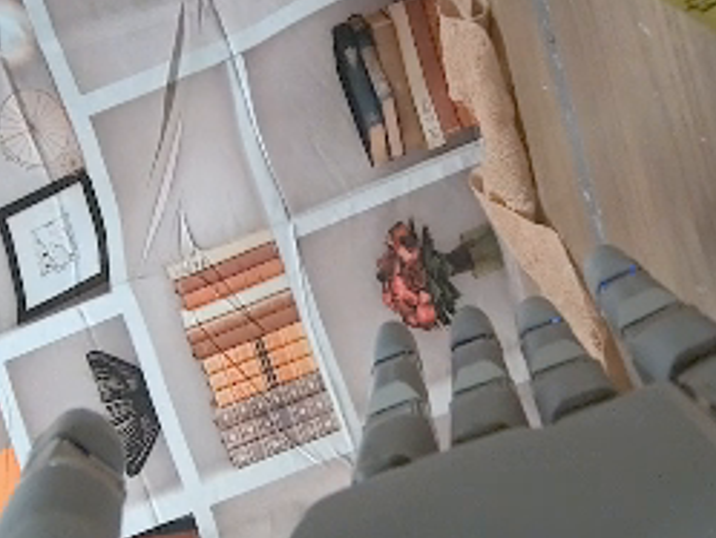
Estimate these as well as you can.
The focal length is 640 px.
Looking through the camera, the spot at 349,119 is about 0.59 m away.
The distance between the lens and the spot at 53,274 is 0.62 m.
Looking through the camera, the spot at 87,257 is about 0.61 m away.
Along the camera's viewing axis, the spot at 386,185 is 0.59 m out.
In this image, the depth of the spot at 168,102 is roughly 0.61 m.
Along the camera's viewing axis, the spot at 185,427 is 0.60 m out.
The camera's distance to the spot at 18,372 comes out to 0.62 m.
